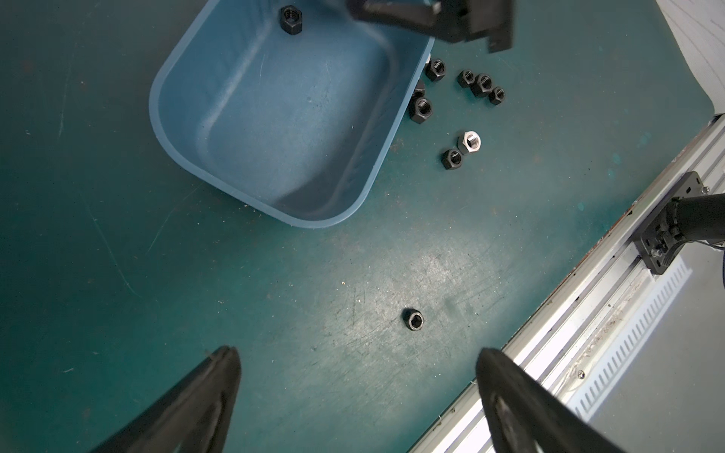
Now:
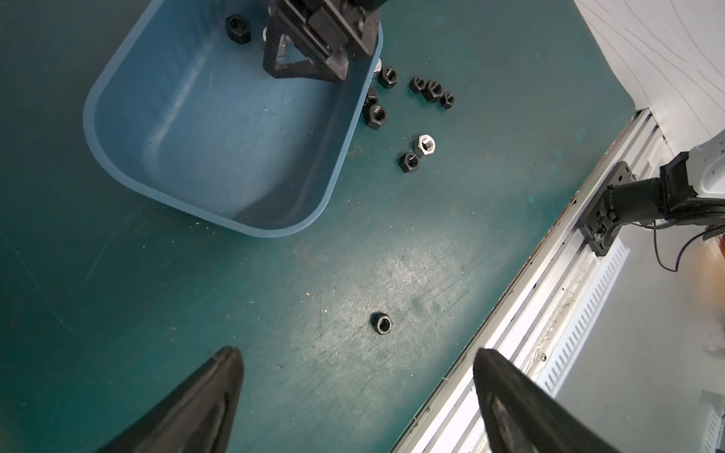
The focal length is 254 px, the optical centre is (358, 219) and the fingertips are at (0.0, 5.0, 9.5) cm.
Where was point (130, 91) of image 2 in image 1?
[191, 77]
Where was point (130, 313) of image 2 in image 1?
[184, 284]
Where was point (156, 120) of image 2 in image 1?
[209, 105]
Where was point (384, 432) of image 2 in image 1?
[408, 425]
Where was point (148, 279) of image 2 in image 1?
[200, 254]
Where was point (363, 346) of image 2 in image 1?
[393, 339]
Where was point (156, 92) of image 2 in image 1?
[212, 78]
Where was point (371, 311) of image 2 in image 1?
[403, 306]
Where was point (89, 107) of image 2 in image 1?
[158, 90]
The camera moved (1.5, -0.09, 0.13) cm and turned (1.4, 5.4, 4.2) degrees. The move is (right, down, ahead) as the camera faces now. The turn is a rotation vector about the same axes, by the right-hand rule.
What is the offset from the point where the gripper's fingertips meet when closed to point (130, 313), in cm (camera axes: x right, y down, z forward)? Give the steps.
Match in image 1: (184, 284)
Lens distortion: small
Without the rotation = (184, 284) rotated by (-1.4, -5.4, -4.2) degrees = (151, 310)
Parallax in x = 151 − 130 = 21 px
Pixels from centre = 151 − 358 = -207 px
Depth = (focal length × move right − pixels from centre × move ahead) / parallax = (254 × 1.5 − (-207) × 0.13) / 21 = (381 − (-26.91)) / 21 = 407.91 / 21 = 19.4 cm
Right of the camera ≈ -17.5 cm
Down from the camera ≈ 6.8 cm
Offset = (right, down, depth) − fingertips = (-17.5, 6.8, 19.4) − (0.0, 5.0, 9.5) = (-17.5, 1.8, 9.9) cm
Between the fingers? no
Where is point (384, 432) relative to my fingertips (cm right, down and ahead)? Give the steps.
Match in image 1: (408, 425)
Lens distortion: small
Without the rotation = (408, 425) rotated by (-1.4, -5.4, -4.2) degrees = (399, 428)
Parallax in x = 399 − 384 = 15 px
Pixels from centre = 399 − 358 = 41 px
Depth = (focal length × move right − pixels from centre × move ahead) / parallax = (254 × 1.5 − 41 × 0.13) / 15 = (381 − 5.33) / 15 = 375.67 / 15 = 25.0 cm
Right of the camera ≈ 2.6 cm
Down from the camera ≈ 19.6 cm
Offset = (right, down, depth) − fingertips = (2.6, 19.6, 25.0) − (0.0, 5.0, 9.5) = (2.6, 14.6, 15.5) cm
Between the fingers? no
